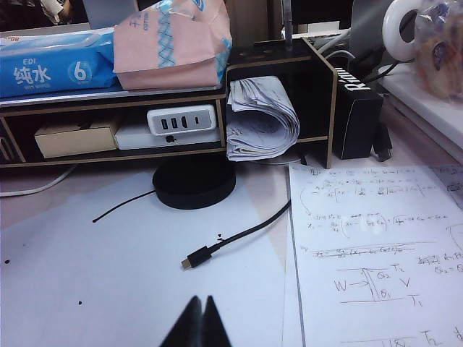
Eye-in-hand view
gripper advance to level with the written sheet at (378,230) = 18 centimetres
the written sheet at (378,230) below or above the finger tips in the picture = above
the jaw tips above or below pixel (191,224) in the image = below
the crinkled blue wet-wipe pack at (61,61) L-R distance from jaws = 18 centimetres to the left
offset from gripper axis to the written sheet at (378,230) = 14 centimetres to the right and 13 centimetres down
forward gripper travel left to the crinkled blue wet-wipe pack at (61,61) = 29 centimetres
